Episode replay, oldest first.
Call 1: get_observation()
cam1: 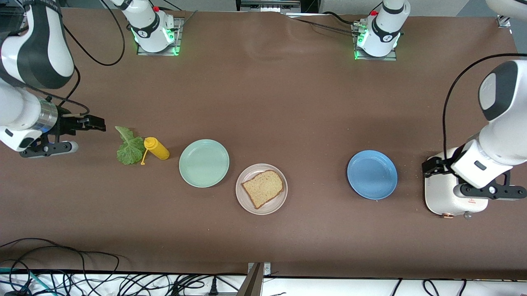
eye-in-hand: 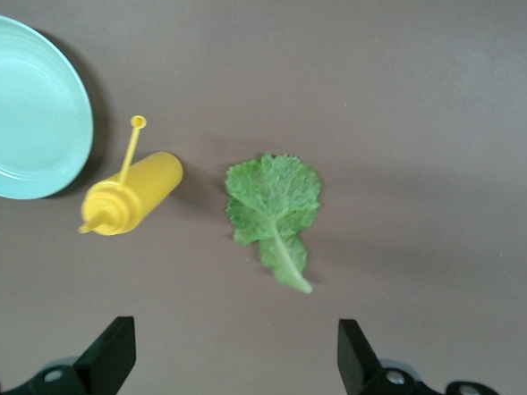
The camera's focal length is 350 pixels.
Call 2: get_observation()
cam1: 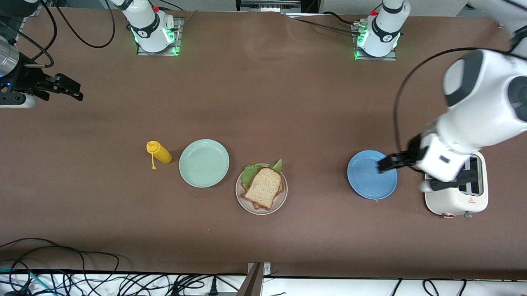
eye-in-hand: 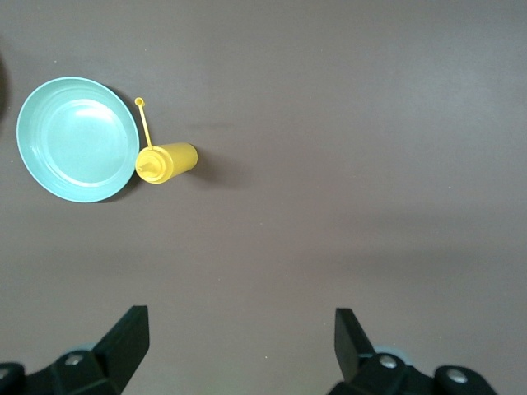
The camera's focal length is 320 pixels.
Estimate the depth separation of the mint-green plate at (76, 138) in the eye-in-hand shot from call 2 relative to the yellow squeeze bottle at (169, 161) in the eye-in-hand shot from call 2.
130 mm

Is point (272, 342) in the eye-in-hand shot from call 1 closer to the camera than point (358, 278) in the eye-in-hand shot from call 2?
yes

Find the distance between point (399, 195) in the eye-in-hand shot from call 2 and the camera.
533 mm

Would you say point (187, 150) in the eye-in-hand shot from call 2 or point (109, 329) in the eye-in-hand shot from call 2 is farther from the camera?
point (109, 329) in the eye-in-hand shot from call 2

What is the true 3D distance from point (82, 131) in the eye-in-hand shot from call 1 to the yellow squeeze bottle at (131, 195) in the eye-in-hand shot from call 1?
164 mm

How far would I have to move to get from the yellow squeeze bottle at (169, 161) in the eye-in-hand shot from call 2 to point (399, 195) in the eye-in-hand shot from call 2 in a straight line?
373 mm

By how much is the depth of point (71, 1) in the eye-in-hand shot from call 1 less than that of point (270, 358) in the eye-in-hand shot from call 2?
235 mm

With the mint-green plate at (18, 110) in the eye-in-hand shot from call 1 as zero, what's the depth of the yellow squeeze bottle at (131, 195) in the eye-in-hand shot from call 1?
-113 mm

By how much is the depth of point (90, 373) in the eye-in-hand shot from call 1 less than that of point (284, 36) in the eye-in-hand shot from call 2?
379 mm

